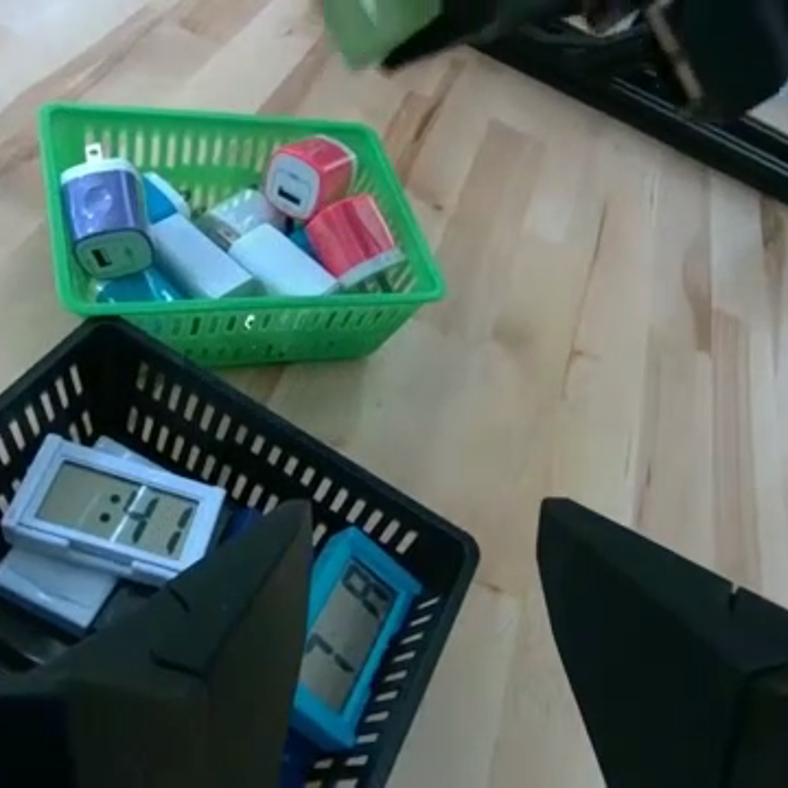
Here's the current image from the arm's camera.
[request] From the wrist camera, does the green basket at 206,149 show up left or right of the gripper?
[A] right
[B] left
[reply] [B] left
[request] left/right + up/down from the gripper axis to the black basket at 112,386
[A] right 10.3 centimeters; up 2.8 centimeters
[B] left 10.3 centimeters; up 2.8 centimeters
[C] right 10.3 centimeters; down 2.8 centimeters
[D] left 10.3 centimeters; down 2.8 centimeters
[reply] [D] left 10.3 centimeters; down 2.8 centimeters
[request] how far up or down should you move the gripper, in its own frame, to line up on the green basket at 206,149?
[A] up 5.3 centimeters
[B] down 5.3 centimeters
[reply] [A] up 5.3 centimeters
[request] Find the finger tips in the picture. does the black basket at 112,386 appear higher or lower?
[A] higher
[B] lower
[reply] [A] higher
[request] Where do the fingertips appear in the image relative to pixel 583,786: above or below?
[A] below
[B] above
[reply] [B] above
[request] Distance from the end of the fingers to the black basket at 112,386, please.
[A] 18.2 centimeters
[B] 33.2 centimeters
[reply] [A] 18.2 centimeters
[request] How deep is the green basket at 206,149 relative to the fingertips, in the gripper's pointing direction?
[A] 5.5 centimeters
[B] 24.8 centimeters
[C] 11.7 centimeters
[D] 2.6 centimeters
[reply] [B] 24.8 centimeters
